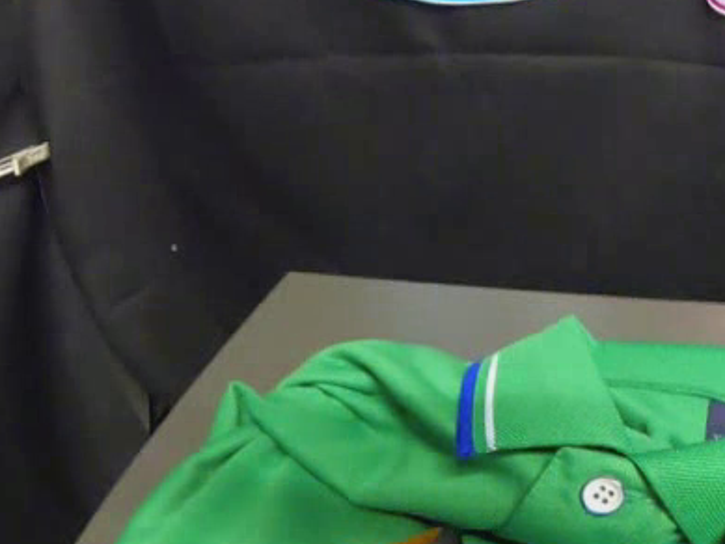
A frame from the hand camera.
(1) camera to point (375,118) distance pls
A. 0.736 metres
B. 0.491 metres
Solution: A.
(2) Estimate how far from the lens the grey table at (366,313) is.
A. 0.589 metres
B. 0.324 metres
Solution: B.
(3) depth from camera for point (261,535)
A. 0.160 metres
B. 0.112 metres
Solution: A.
